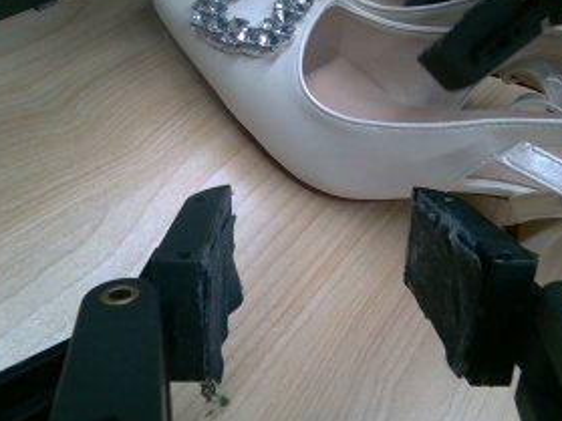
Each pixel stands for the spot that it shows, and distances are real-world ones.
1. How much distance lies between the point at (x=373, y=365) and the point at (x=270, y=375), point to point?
4.1 cm
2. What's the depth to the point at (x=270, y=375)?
15.0 cm
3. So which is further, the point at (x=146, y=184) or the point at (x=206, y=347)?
The point at (x=146, y=184)
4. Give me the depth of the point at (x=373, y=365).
16.3 cm
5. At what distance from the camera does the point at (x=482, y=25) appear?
16.2 cm
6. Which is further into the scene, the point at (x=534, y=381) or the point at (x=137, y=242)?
The point at (x=137, y=242)
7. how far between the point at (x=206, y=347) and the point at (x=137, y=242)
8.8 cm
